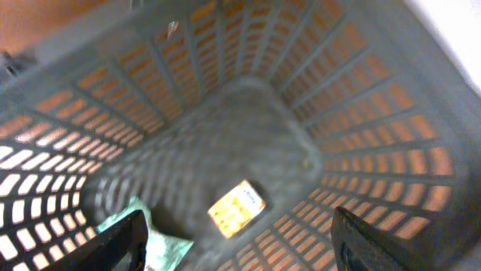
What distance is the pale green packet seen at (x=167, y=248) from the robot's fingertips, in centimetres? 30.2
